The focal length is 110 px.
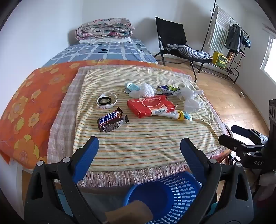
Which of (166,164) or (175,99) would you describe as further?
(175,99)

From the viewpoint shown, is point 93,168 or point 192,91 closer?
point 93,168

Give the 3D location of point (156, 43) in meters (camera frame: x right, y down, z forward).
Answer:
(0.327, -1.187, 1.642)

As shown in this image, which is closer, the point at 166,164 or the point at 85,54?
the point at 166,164

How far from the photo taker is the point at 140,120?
31.1 cm

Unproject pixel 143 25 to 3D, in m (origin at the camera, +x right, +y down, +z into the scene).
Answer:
(0.082, -1.416, 1.383)

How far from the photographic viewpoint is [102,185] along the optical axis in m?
0.18

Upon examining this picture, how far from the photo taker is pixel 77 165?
2.53 inches

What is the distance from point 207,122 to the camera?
344mm

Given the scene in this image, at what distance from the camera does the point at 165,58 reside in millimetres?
1770

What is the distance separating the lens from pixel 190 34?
1.47m

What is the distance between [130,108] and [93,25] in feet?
4.12

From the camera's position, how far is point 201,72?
1663 millimetres

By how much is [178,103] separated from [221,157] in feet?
0.93

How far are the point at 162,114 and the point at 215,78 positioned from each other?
2096 mm

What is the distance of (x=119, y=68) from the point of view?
49.8cm

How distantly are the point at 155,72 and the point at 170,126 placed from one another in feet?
1.11
